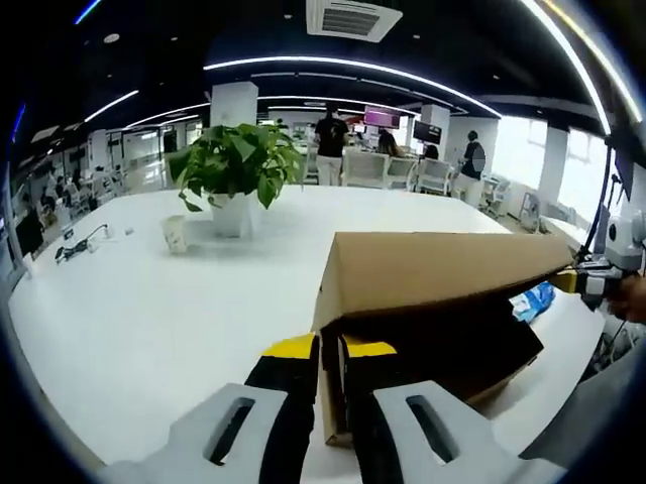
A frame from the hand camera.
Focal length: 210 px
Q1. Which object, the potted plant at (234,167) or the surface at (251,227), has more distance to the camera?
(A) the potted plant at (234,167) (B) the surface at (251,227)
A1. B

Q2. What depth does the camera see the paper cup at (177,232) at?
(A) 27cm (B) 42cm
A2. B

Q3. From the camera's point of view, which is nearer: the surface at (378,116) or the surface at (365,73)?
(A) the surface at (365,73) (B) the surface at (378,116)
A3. B

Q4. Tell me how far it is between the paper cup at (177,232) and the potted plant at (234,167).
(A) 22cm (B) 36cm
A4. A

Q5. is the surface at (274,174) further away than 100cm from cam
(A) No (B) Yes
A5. A

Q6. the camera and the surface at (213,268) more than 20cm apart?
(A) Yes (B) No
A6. A

